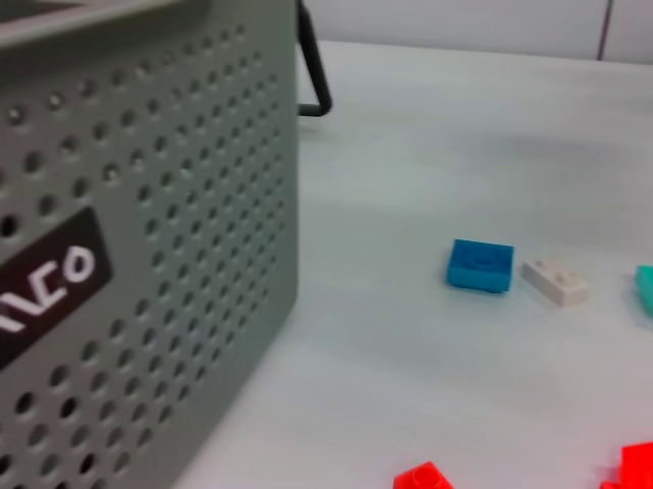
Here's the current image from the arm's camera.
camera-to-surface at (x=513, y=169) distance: 45.0 cm
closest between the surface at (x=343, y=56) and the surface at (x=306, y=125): the surface at (x=306, y=125)
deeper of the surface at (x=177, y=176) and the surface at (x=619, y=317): the surface at (x=619, y=317)
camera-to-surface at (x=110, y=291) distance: 16.0 cm
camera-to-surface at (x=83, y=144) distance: 14.3 cm
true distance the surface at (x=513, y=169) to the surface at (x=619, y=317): 17.6 cm
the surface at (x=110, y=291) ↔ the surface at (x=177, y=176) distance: 3.9 cm
